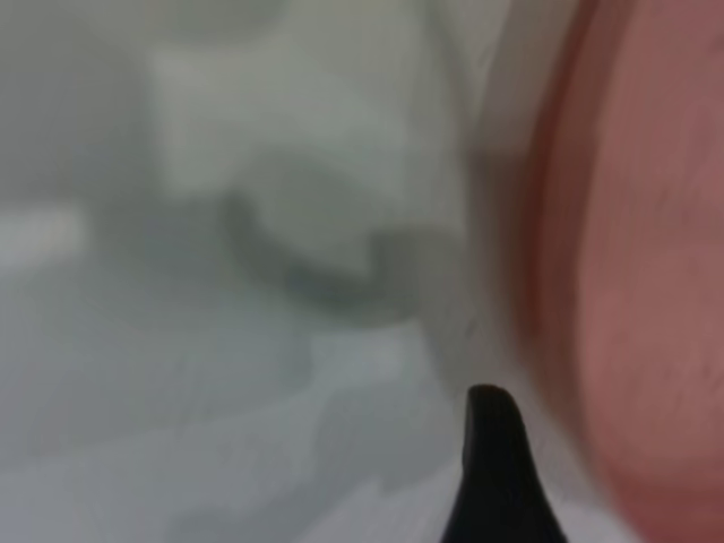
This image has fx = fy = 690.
pink plate position in the image - (645, 284)
